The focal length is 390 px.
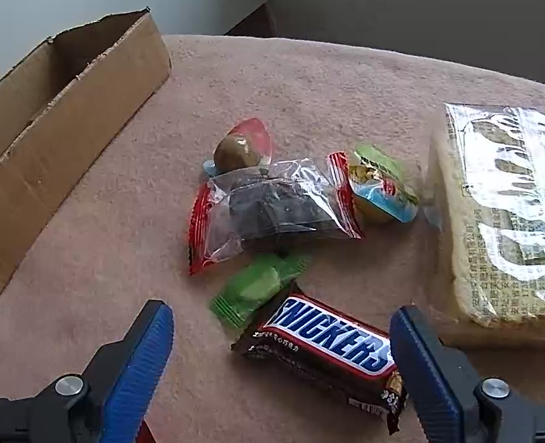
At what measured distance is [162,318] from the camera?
11.0cm

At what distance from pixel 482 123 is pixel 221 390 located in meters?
0.161

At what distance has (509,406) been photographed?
0.065 m

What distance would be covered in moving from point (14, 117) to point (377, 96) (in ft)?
1.154

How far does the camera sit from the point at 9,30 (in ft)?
1.128

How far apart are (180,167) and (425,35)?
61.2cm

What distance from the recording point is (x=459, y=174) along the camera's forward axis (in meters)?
0.142

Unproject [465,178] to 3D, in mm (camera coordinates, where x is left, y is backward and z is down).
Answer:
(-76, -139, -16)

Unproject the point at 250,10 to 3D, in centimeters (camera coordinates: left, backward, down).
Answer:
(4.5, -70.1, -42.3)

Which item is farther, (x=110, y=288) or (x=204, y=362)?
(x=110, y=288)

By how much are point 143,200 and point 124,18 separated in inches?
7.66

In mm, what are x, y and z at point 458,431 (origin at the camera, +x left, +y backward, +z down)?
(-38, -66, 44)

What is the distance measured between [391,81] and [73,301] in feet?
0.806

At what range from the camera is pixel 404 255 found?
0.558 feet

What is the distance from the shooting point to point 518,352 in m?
0.128

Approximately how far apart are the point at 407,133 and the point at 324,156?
0.170ft

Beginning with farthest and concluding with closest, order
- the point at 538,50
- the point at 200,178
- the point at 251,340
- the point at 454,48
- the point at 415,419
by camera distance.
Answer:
the point at 454,48 → the point at 538,50 → the point at 200,178 → the point at 251,340 → the point at 415,419

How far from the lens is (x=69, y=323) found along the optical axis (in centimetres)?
18.5

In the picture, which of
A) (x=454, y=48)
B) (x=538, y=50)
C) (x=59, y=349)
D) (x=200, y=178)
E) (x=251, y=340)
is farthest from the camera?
(x=454, y=48)

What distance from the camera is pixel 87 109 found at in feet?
0.809

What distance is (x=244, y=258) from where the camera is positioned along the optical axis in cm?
18.9

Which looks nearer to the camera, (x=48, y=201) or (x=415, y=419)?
(x=415, y=419)

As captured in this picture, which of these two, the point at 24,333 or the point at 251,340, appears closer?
the point at 251,340
